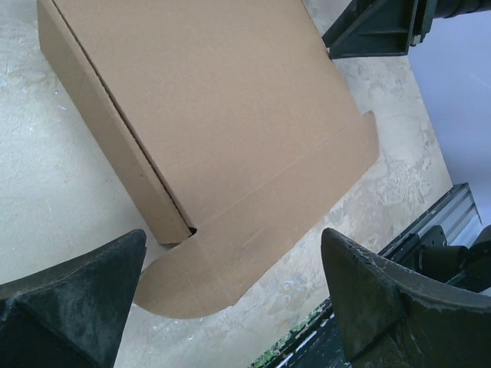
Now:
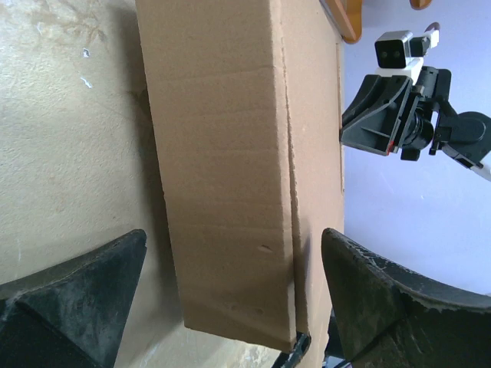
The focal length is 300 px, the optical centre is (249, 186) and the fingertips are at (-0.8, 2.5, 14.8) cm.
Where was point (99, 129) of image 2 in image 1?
[79, 131]
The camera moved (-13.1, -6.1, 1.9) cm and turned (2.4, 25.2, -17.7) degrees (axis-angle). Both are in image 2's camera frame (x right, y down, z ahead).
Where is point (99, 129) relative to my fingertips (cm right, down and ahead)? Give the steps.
Same point in image 1: (79, 131)
Lens distortion: small
Without the rotation = (79, 131) rotated by (-2.4, -25.2, 17.7) degrees = (-125, 24)
Parallax in x = -125 - 99 = -224 px
Pixels from centre = -125 - 249 = -374 px
Depth = (focal length * move right - pixels from centre * move ahead) / parallax = (300 * (-13.1) - (-374) * 1.9) / (-224) = (-3930 - (-710.6)) / (-224) = -3219.4 / (-224) = 14.4 cm
Right of the camera = (x - centre x) * depth / focal length = (99 - 249) * 14.4 / 300 = -7.2 cm
Down from the camera = (y - centre y) * depth / focal length = (129 - 186) * 14.4 / 300 = -2.7 cm
Offset = (right, down, depth) - fingertips = (-7.2, -2.7, 14.4) - (-0.8, 2.5, 14.8) = (-6.4, -5.2, -0.4) cm
Between the fingers? no
